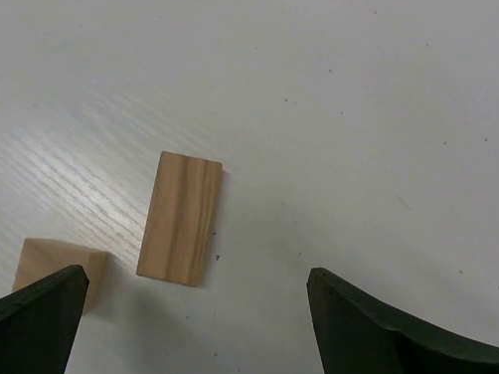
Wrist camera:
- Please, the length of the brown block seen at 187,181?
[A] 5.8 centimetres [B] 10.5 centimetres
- [A]
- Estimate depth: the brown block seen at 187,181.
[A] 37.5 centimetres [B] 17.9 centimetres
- [B]
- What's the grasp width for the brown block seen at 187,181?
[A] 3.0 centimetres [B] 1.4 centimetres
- [A]
